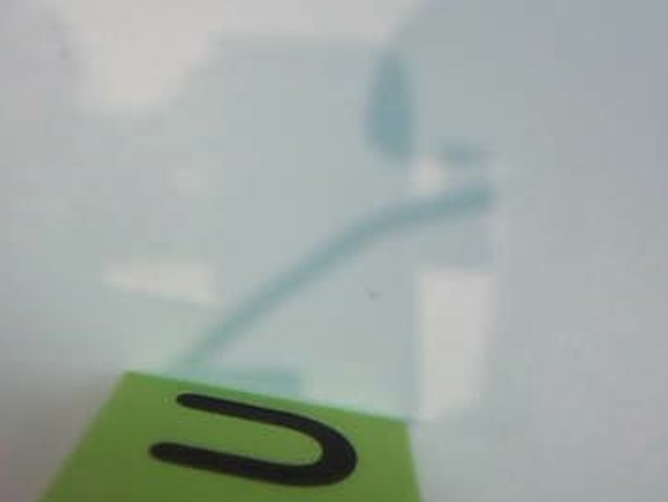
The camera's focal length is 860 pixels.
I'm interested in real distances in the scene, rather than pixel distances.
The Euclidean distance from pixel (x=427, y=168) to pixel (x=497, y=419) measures 4.6 centimetres.
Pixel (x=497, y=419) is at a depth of 15.0 centimetres.
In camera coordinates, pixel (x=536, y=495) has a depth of 15.3 centimetres.
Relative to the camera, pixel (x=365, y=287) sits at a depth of 14.5 centimetres.
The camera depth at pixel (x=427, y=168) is 14.1 centimetres.
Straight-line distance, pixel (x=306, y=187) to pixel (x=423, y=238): 2.1 centimetres.
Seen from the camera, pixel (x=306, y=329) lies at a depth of 14.7 centimetres.
